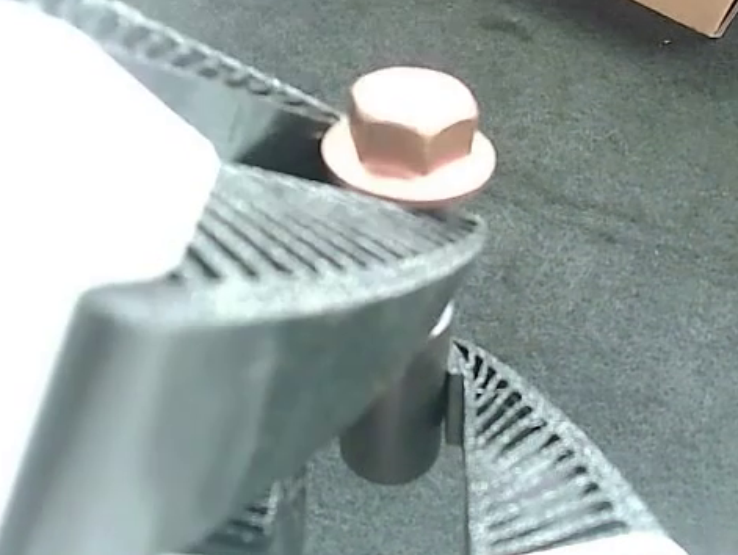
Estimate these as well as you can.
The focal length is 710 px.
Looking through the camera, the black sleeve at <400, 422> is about 118 millimeters away.
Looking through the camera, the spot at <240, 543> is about 87 millimeters away.
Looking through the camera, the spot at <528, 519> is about 86 millimeters away.
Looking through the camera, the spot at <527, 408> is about 105 millimeters away.
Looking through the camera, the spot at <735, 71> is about 237 millimeters away.
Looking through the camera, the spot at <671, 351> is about 193 millimeters away.
